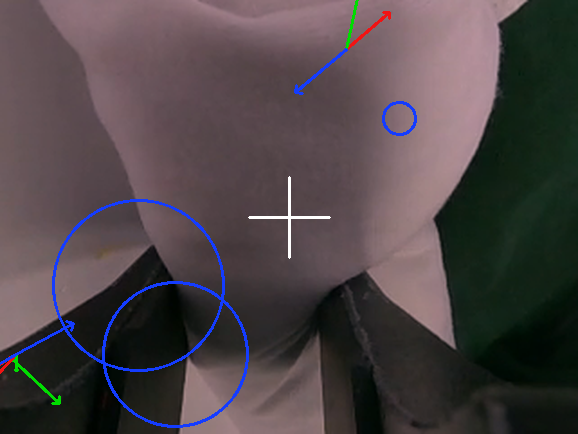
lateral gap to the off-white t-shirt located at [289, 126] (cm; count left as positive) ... -0.7
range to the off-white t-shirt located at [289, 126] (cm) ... 11.1
